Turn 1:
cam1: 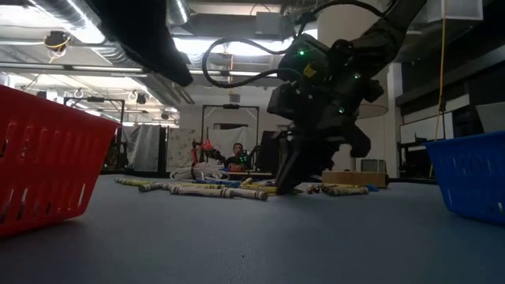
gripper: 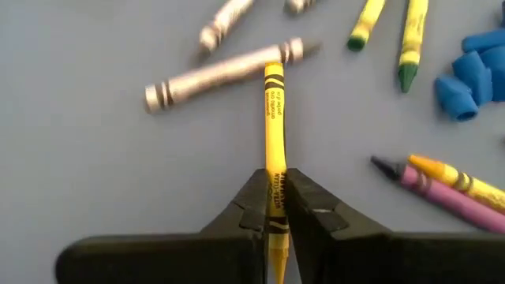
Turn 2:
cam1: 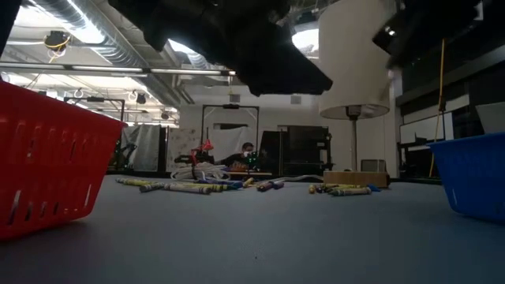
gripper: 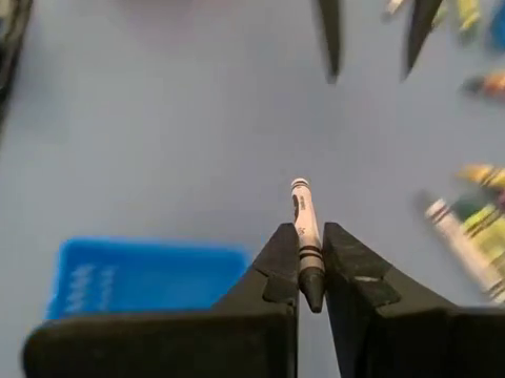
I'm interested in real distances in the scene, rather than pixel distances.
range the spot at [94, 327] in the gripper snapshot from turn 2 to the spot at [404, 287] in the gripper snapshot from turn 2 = 5.5 centimeters.
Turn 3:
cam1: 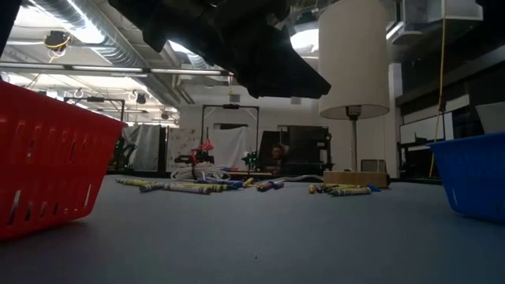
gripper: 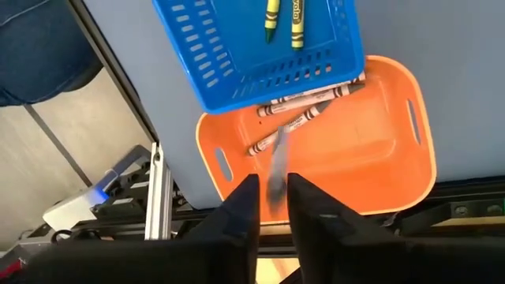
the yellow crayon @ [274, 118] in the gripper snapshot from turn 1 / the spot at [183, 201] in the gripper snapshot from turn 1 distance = 5.3 centimeters.
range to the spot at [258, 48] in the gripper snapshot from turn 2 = 28.7 centimeters.
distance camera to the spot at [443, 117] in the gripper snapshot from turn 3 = 19.4 centimeters.
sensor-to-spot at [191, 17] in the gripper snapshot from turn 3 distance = 18.4 centimeters.
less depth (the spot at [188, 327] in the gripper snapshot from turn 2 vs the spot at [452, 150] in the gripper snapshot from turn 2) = The spot at [188, 327] in the gripper snapshot from turn 2.
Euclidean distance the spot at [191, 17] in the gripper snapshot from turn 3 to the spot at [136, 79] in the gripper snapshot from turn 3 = 11.3 centimeters.
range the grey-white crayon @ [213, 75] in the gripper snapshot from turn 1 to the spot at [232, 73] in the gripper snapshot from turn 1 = 0.9 centimeters.
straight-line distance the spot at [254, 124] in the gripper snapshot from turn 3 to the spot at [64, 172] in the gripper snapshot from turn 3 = 220.6 centimeters.
